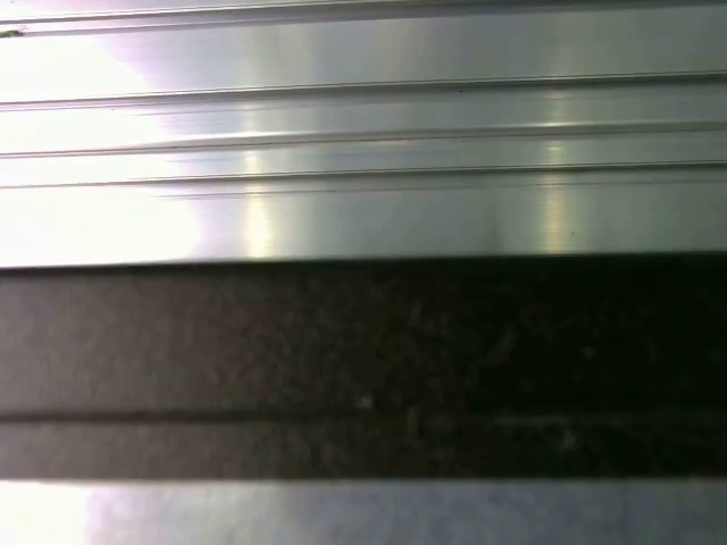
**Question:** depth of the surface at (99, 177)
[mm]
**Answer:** 208 mm

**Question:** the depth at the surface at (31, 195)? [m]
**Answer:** 0.211 m

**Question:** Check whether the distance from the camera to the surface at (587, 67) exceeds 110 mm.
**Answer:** yep

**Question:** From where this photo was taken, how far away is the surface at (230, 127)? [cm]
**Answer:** 20.6 cm

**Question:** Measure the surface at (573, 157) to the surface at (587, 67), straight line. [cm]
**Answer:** 4.0 cm

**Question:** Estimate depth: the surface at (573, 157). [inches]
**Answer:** 7.7 in

